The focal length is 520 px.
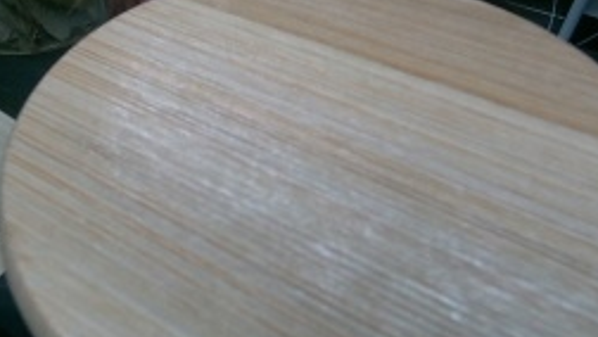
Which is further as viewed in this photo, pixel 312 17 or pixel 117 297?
pixel 312 17

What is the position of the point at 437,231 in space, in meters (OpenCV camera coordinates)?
(0.018, 0.008, 0.069)

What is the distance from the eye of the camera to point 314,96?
0.086 m

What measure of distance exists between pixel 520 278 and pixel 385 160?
24 mm

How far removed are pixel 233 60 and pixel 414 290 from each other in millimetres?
50

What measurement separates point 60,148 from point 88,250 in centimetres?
1.9

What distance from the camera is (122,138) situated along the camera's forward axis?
0.076 m

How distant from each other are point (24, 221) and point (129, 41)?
4.1cm

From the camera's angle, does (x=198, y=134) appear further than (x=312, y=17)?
No

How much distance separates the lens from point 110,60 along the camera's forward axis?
0.289 feet

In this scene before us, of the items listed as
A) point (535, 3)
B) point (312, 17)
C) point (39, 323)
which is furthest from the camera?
point (535, 3)

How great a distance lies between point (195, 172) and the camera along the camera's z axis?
73 millimetres

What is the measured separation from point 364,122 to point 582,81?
4.0 centimetres

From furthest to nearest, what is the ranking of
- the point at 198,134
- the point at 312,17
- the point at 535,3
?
1. the point at 535,3
2. the point at 312,17
3. the point at 198,134

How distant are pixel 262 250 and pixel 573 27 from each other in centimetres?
205.3

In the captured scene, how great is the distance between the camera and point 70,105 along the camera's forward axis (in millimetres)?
80

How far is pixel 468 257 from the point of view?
67mm

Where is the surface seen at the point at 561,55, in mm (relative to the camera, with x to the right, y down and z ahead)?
(46, -20, 98)

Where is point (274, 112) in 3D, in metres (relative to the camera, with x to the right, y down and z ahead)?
(-0.004, -0.009, 0.082)

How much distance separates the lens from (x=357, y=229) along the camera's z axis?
68 mm

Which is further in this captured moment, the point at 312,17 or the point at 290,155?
the point at 312,17

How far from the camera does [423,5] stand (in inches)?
4.20

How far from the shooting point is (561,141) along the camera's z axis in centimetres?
8.3
